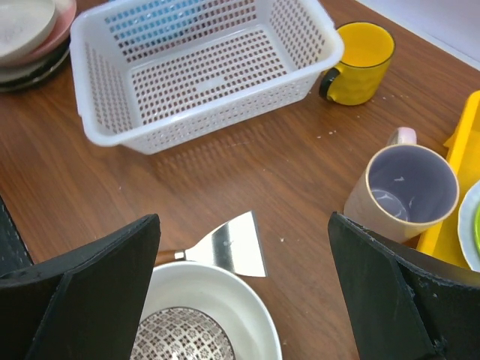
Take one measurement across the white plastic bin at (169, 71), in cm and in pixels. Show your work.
Real span ~ 33.1 cm
Edge pixels: (73, 76), (317, 76)
Apparent span = 317 - 73 = 244 px
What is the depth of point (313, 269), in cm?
36.8
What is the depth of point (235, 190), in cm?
42.2
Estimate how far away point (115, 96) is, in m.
0.453
